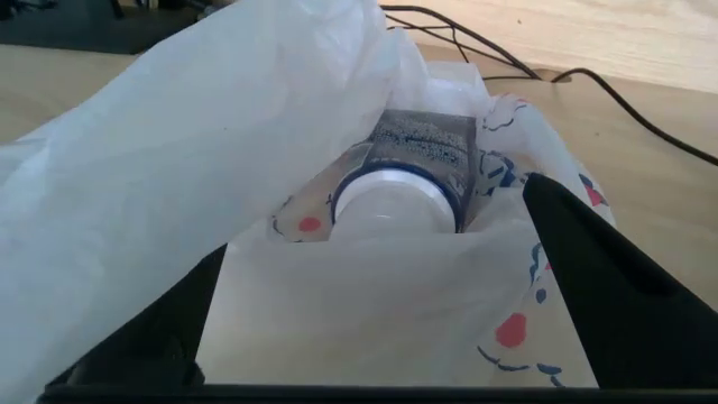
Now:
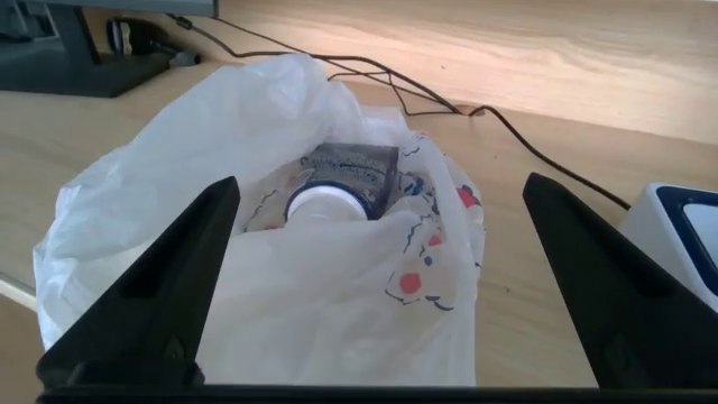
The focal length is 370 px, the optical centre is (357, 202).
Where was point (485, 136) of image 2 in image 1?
[576, 107]
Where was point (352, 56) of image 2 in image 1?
[407, 6]
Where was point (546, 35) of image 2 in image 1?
out of view
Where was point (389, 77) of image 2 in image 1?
[453, 33]
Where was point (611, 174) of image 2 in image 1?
out of view
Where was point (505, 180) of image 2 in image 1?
[617, 165]
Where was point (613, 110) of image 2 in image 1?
out of view
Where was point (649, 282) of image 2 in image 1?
on the gripper
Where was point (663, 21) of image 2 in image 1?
out of view
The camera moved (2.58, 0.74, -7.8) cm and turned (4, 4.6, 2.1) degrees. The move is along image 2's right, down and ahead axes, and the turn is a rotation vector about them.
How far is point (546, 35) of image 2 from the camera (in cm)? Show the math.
Same point in image 1: out of view, so can't triangulate
Depth by eye ≈ 49.5 cm
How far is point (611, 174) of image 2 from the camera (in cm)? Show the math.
Same point in image 1: out of view, so can't triangulate
Depth by eye ≈ 40.6 cm
